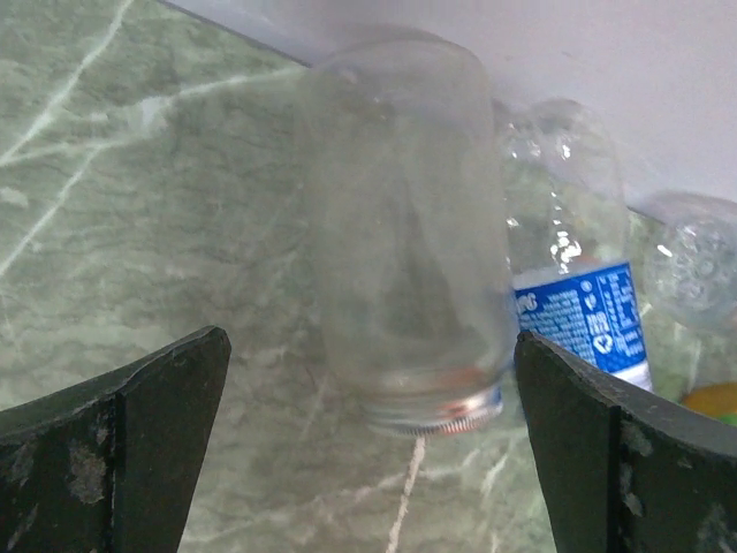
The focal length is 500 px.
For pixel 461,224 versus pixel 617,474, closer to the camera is pixel 617,474.
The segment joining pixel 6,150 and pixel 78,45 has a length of 4.6 cm.
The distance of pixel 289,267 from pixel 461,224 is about 7.4 cm.
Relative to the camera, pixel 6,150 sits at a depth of 17.8 cm.
